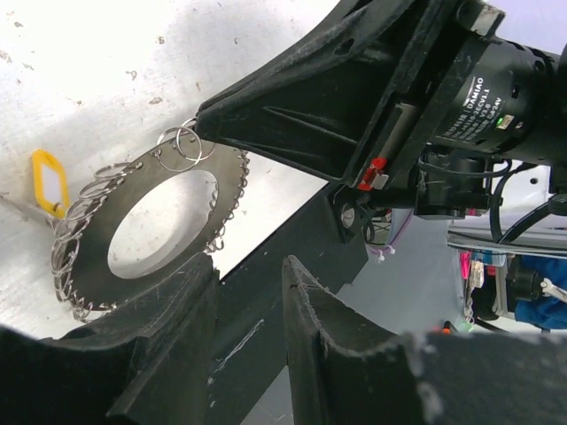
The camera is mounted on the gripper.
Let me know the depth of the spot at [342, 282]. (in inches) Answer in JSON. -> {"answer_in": 19.2}
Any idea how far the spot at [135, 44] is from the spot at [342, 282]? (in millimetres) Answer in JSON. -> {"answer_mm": 353}
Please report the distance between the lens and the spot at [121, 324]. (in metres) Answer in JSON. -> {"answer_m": 0.077}
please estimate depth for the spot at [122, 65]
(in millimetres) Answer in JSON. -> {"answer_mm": 255}
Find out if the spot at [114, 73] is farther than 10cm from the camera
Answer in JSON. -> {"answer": true}
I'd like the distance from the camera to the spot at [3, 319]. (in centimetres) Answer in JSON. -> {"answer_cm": 20.7}
